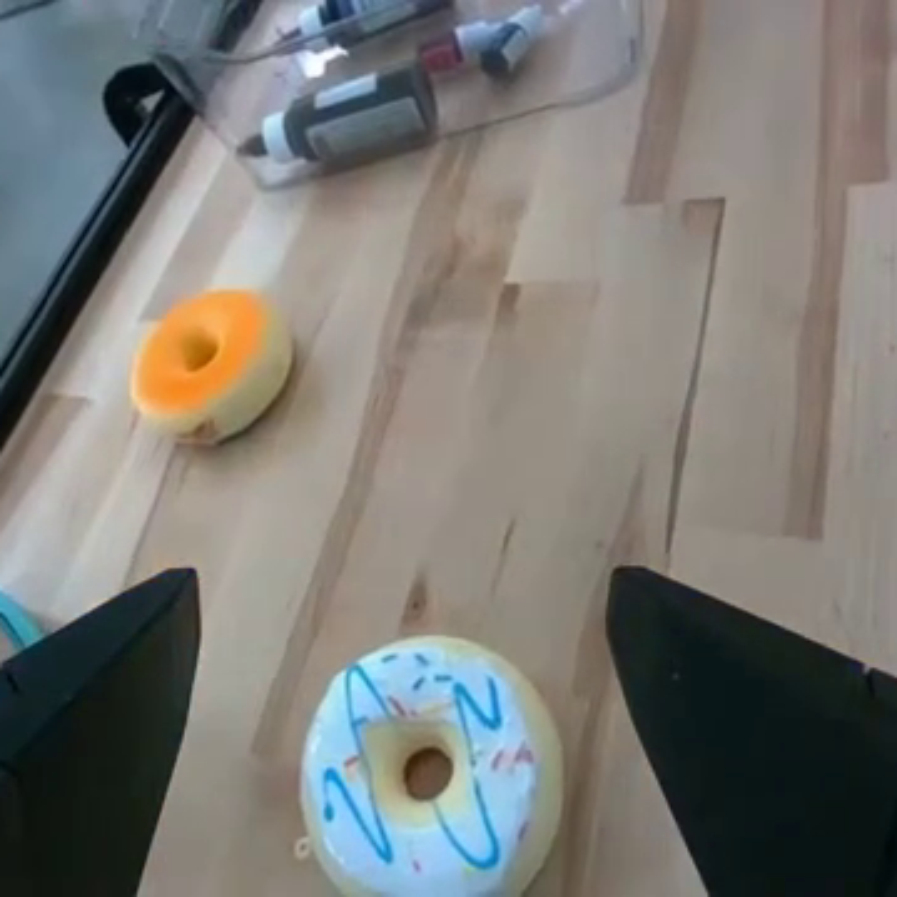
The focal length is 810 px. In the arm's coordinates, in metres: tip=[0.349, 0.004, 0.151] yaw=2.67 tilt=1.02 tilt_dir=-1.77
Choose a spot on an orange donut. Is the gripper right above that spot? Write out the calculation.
Orange donut: at (208, 362)
Going straight down, the gripper lands at: (604, 824)
Error right in the picture ≈ -0.145 m
Error up in the picture ≈ 0.218 m
Picture right, in the arm's axes = (cos(yaw), sin(yaw)) = (cos(2.67), sin(2.67)) = (-0.891, 0.454)
Picture up, in the arm's axes = (-sin(yaw), cos(yaw)) = (-0.454, -0.891)
Move = error right · picture right + error up · picture up = -0.145 · (-0.891, 0.454) + 0.218 · (-0.454, -0.891) = (0.030, -0.260) m
Goal = tip + move = (0.349, 0.004) + (0.030, -0.260) = (0.379, -0.256) m
Distance to move = √(0.030² + (-0.260)²) = 0.262 m
Lined up (within 0.02 m)? 0.262 ≥ 0.02, so no
